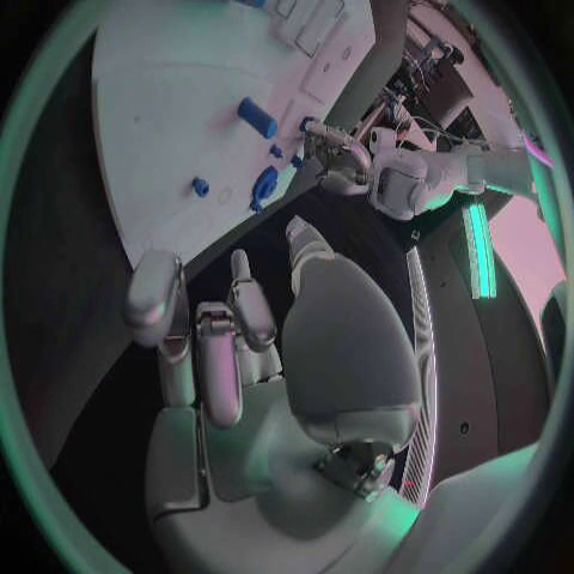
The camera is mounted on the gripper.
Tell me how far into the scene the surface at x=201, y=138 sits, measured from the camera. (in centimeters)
10.1
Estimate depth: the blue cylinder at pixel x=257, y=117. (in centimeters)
10.7
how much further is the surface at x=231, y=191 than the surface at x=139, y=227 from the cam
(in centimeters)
10.8
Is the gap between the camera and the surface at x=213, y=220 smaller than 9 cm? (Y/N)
N
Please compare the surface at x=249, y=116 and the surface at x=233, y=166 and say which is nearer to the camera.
surface at x=249, y=116
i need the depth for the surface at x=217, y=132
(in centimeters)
10.9
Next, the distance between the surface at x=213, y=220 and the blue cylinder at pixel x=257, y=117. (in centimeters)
14.6
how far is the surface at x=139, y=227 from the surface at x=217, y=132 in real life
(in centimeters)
9.3
